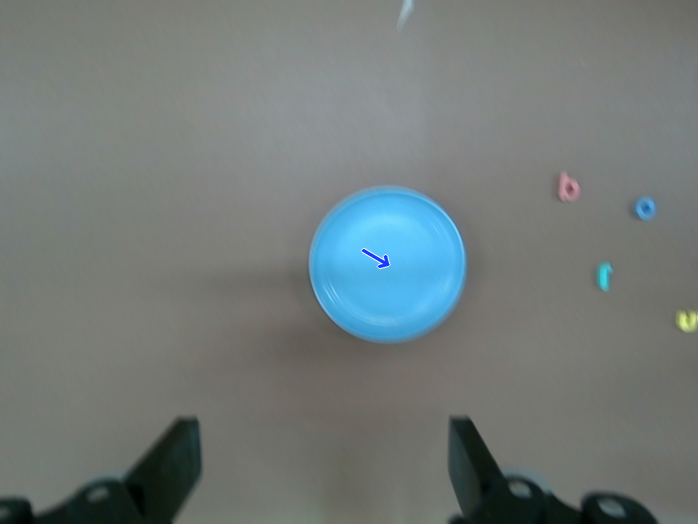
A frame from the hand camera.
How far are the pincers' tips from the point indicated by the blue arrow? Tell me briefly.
Straight-line range from the fingertips to the point indicated by the blue arrow: 398 millimetres.
